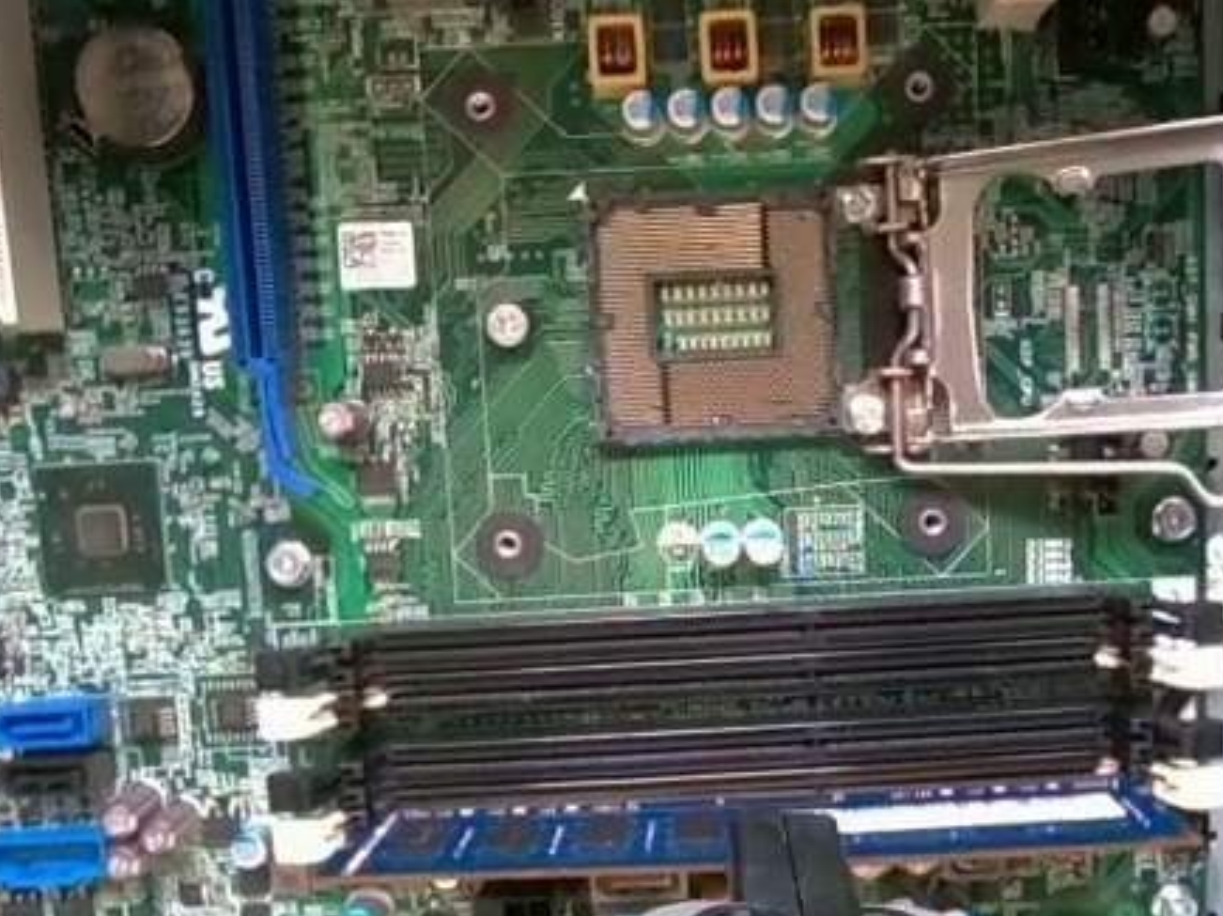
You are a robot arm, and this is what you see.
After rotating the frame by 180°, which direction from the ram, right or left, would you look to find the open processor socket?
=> Left.
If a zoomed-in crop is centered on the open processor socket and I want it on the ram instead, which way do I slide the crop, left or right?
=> Left.
